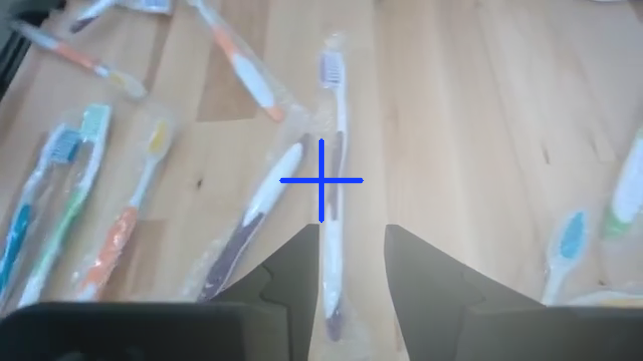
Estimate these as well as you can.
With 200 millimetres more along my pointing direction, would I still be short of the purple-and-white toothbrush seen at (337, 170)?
no
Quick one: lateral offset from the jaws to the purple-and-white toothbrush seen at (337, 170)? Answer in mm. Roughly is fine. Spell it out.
left one millimetre
